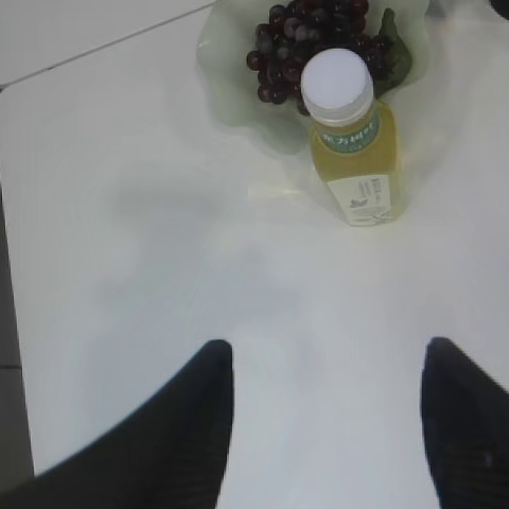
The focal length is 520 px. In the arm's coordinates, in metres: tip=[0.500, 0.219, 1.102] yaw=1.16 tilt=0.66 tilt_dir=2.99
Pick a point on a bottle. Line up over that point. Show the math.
Bottle: pixel (352, 138)
Where the gripper would land: (396, 379)
Error right in the picture ≈ -0.015 m
Error up in the picture ≈ 0.144 m
Picture right, in the arm's axes = (cos(yaw), sin(yaw)) = (cos(1.16), sin(1.16)) = (0.399, 0.917)
Picture up, in the arm's axes = (-sin(yaw), cos(yaw)) = (-0.917, 0.399)
Move = error right · picture right + error up · picture up = -0.015 · (0.399, 0.917) + 0.144 · (-0.917, 0.399) = (-0.138, 0.044) m
Goal = tip + move = (0.500, 0.219) + (-0.138, 0.044) = (0.362, 0.263) m
Length of the move = √((-0.138)² + 0.044²) = 0.145 m
Already lined up (within 0.02 m)? 0.145 ≥ 0.02, so no
